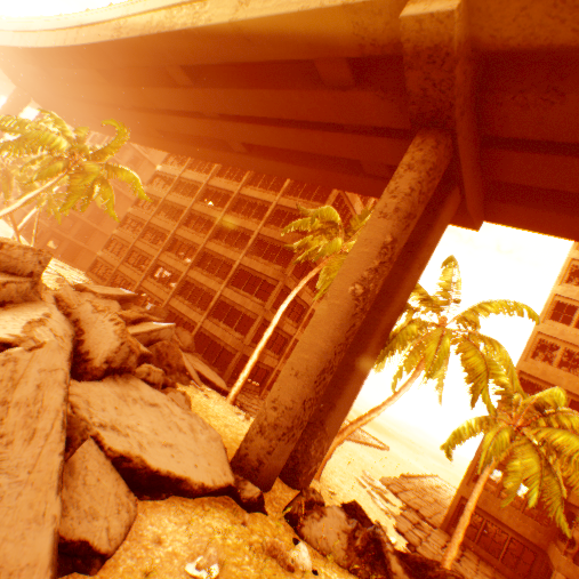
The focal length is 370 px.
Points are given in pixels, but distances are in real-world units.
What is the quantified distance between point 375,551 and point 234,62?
20639mm

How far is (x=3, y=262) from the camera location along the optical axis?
929 cm

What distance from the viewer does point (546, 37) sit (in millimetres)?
9791

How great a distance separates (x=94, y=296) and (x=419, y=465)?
2510 inches

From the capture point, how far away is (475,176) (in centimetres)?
1555

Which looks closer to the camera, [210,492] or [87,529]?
[87,529]

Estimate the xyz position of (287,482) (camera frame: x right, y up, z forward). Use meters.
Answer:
(-0.08, -6.95, 13.28)

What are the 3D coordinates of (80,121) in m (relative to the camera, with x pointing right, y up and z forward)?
(-25.34, 20.40, 44.01)

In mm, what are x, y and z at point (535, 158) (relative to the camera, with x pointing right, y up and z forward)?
(9201, 4930, 13627)

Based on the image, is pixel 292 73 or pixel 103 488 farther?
pixel 292 73

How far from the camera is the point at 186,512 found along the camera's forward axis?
7.87 metres

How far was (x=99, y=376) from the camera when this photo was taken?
9.32 metres

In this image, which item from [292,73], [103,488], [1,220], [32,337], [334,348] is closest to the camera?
[103,488]

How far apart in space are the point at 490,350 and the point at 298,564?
11.4 meters

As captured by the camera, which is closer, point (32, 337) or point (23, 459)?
point (23, 459)

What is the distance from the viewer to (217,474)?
31.3ft

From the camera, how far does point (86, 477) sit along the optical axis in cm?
636

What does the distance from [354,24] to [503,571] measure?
28775 mm

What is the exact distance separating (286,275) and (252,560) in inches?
836

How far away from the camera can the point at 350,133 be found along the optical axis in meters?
18.4

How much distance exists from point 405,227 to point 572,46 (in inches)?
250

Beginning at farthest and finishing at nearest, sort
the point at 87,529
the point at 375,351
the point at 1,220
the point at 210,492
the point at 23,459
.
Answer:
the point at 1,220
the point at 375,351
the point at 210,492
the point at 87,529
the point at 23,459

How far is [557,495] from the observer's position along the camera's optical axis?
1236 centimetres
